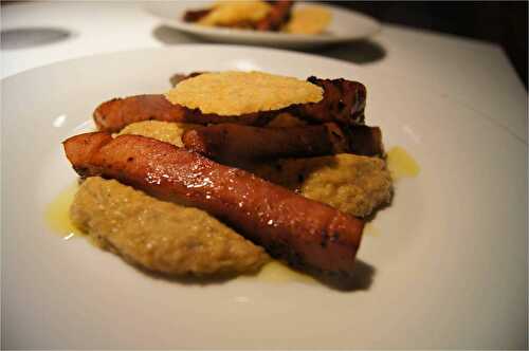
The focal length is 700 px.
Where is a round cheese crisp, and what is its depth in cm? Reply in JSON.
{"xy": [242, 92], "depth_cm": 32.5}
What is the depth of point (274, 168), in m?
0.335
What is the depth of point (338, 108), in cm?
34.5
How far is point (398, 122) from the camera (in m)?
0.406
